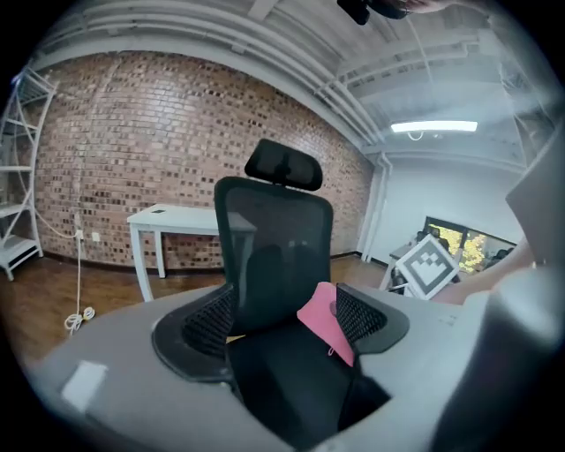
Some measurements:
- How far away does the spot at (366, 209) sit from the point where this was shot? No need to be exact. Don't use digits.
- Three hundred one centimetres
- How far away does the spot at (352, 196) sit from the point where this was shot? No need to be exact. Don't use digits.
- Two hundred fifty-two centimetres
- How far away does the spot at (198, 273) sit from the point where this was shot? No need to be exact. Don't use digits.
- One hundred thirty-one centimetres
